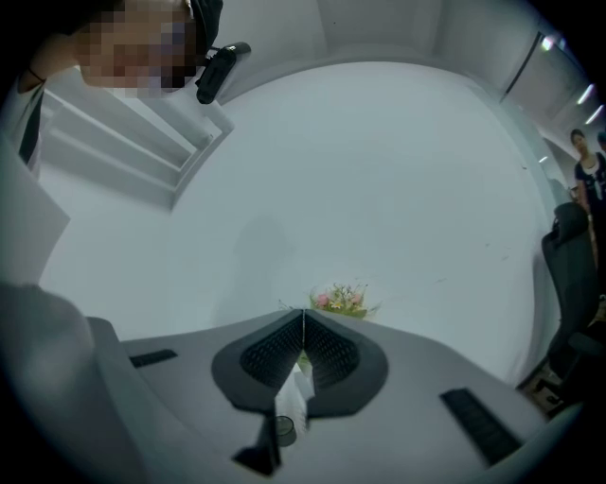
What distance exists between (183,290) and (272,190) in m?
0.649

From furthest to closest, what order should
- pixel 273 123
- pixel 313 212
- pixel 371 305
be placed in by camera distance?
pixel 273 123 → pixel 313 212 → pixel 371 305

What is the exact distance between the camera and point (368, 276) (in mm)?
408

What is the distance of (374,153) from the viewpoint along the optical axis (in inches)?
18.44

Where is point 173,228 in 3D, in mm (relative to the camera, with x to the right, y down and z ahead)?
(-747, -61, 653)

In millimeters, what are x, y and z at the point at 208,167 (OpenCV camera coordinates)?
(-531, -397, 664)

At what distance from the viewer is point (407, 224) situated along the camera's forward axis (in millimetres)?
405

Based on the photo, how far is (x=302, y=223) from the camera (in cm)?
48.3

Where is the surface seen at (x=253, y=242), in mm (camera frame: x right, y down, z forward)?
(-188, 13, 513)

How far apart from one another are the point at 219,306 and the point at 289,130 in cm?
83.5

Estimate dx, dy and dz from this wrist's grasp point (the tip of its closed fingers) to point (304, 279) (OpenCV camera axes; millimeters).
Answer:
(8, 77, 342)

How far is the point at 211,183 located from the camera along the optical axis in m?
0.629

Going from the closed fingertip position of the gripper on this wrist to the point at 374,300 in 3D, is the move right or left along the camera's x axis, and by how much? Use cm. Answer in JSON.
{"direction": "right", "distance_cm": 22.1}

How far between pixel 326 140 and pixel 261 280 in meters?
0.607

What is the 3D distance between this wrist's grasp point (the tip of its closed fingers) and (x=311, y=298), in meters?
0.354

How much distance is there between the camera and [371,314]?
0.385 m

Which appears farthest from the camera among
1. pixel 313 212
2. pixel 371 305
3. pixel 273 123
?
pixel 273 123

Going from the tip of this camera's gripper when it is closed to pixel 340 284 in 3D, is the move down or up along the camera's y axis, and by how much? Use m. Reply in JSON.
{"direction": "down", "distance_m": 0.086}

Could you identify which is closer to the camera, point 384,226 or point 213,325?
point 384,226

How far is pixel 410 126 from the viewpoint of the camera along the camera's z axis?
0.453m

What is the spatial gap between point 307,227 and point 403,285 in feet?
1.186

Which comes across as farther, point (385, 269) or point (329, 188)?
point (329, 188)

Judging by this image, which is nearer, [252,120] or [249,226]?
[249,226]

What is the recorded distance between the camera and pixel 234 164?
0.614 m

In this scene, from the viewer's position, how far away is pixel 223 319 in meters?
0.486

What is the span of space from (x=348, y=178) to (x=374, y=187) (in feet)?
0.313

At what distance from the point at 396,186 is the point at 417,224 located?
14.8 cm
